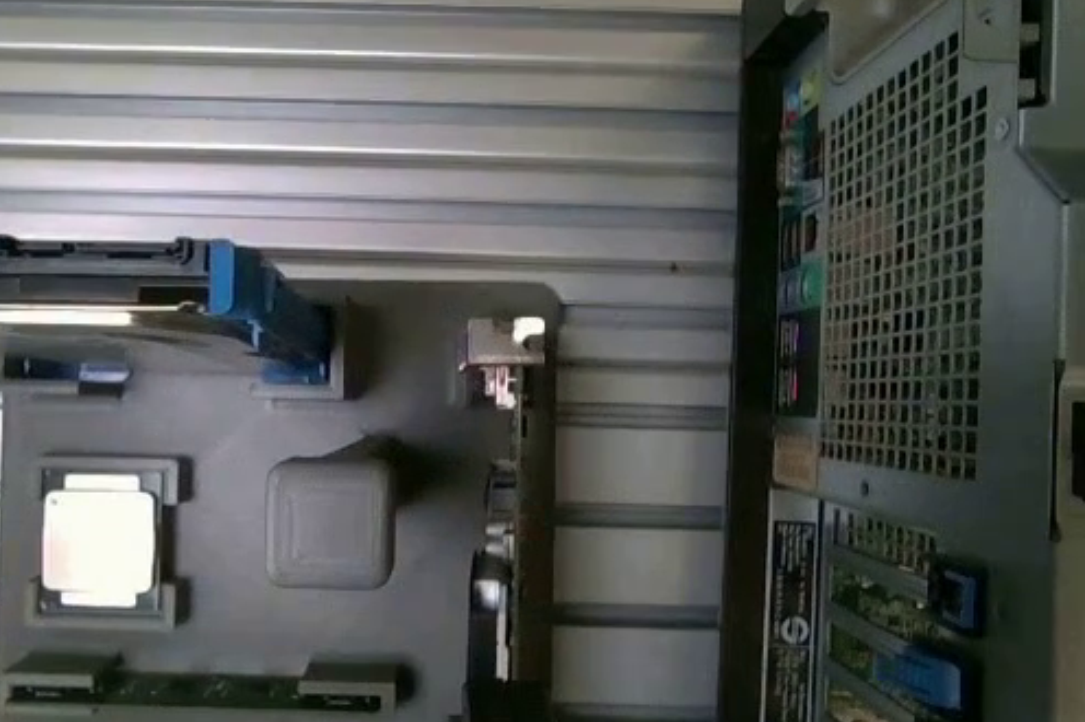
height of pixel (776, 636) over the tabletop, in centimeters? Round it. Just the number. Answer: 2
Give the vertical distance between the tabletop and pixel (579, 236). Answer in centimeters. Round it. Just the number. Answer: 0
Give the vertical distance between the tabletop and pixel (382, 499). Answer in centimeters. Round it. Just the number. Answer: 15
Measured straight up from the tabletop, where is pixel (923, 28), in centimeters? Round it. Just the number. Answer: 12
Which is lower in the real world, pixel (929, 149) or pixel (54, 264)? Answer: pixel (929, 149)
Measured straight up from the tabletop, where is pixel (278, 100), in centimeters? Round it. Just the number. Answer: 0
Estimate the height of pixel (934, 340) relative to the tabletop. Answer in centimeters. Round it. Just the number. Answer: 12
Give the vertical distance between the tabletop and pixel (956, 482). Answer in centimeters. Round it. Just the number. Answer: 14
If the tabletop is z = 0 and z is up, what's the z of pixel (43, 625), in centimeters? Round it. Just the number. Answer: 2
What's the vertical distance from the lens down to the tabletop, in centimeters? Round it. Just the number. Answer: 34
